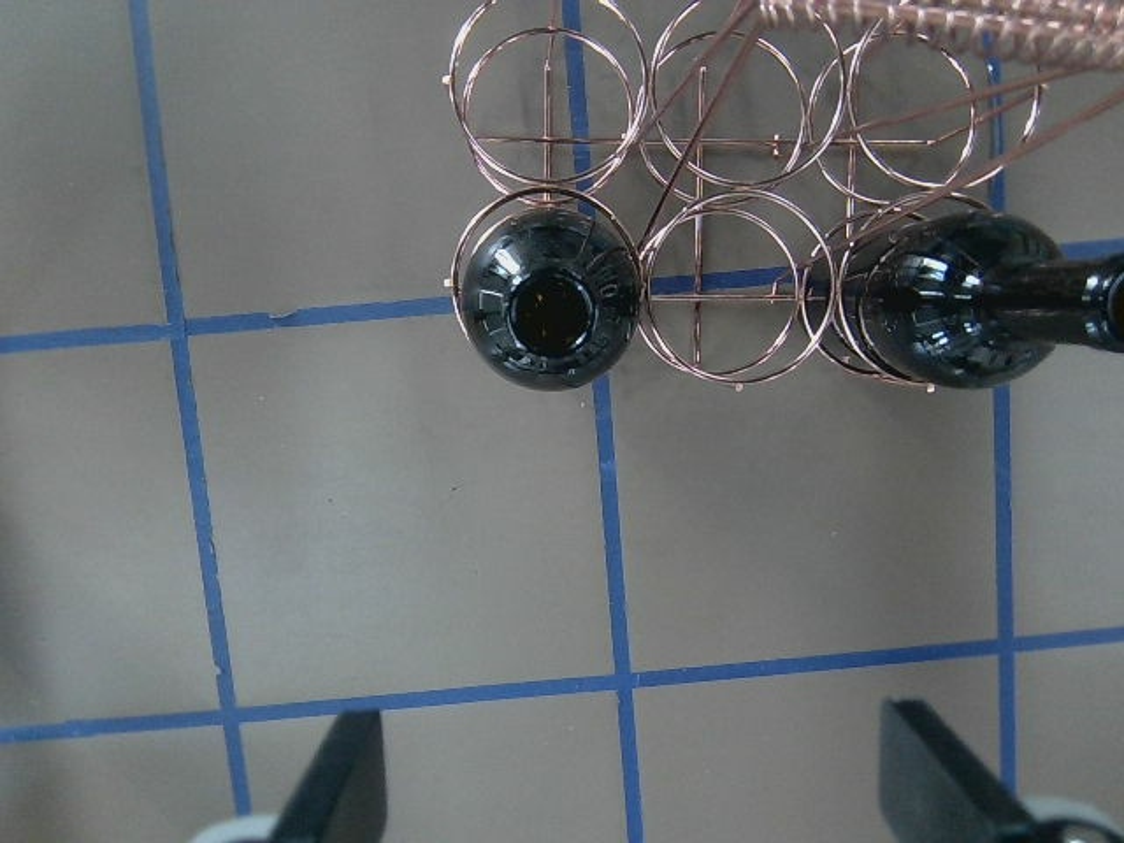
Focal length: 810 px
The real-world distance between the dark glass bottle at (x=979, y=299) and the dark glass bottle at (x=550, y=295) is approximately 173 mm.
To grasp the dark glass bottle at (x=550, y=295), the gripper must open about 73 mm.
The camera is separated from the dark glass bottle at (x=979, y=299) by 299 mm.
